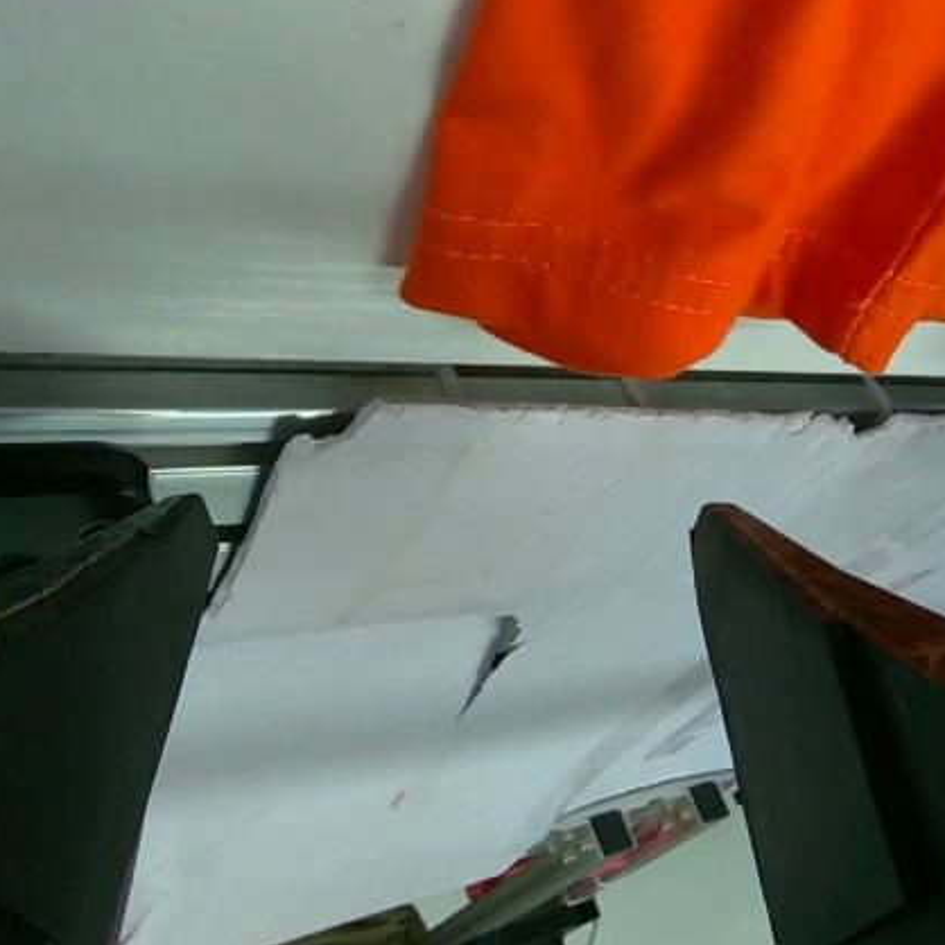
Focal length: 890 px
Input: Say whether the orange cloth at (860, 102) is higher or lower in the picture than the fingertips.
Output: higher
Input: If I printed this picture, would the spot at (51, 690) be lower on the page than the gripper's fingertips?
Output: yes
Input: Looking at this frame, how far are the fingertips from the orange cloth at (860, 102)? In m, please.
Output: 0.098
